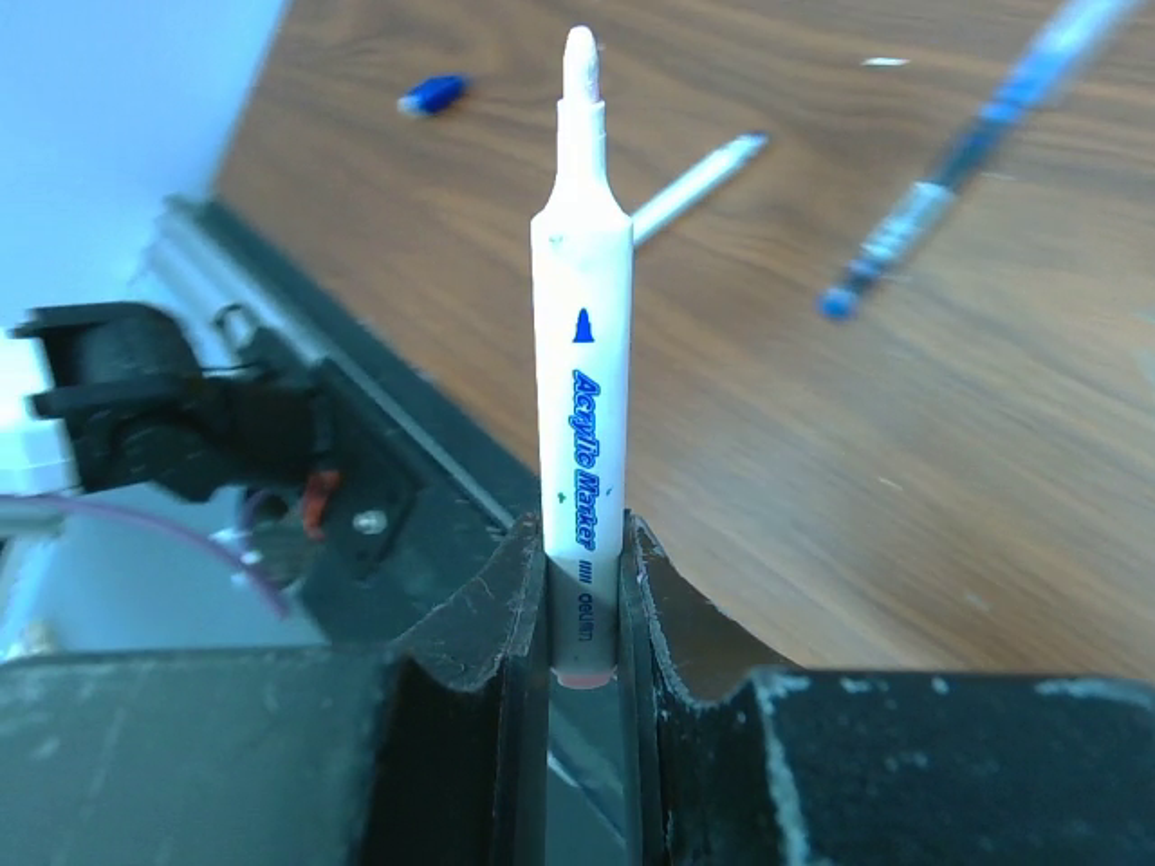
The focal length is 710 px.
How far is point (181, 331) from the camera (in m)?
0.359
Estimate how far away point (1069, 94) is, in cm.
24.1
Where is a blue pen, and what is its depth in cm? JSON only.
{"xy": [1069, 40], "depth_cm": 23.7}
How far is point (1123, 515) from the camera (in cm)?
22.3
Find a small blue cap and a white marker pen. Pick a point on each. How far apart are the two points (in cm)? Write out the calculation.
Small blue cap: pixel (840, 302), depth: about 27.3 cm
White marker pen: pixel (583, 233), depth: about 8.7 cm
Gap across the image: about 10.1 cm
Depth gap = 27.3 - 8.7 = 18.6 cm
Total distance = sqrt(gap across the image^2 + depth gap^2) = sqrt(10.1^2 + 18.6^2) = 21.2 cm
